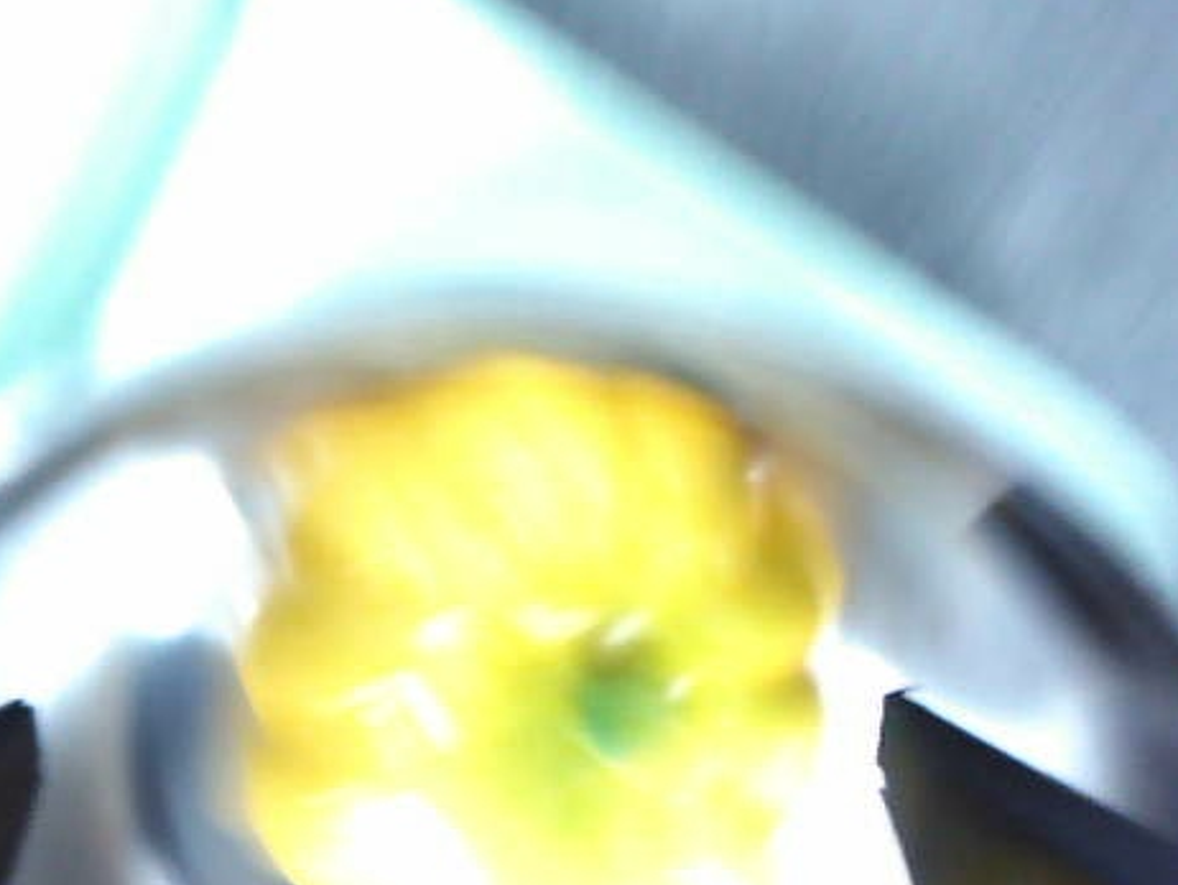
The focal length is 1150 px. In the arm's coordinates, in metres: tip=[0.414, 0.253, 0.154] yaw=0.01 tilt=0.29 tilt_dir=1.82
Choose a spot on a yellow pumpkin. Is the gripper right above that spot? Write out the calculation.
Yellow pumpkin: at (539, 677)
Where the gripper would land: (473, 688)
Gap right in the picture: about 0.008 m
Gap up in the picture: about 0.001 m
Picture right, in the arm's axes = (cos(yaw), sin(yaw)) = (cos(0.01), sin(0.01)) = (1.000, 0.010)
Picture up, in the arm's axes = (-sin(yaw), cos(yaw)) = (-0.010, 1.000)
Move = gap right * picture right + gap up * picture up = 0.008 * (1.000, 0.010) + 0.001 * (-0.010, 1.000) = (0.008, 0.001) m
New position = tip + move = (0.414, 0.253) + (0.008, 0.001) = (0.422, 0.254) m
Length of the move = sqrt(0.008^2 + 0.001^2) = 0.008 m
Lined up (within 0.02 m)? 0.008 < 0.02, so yes
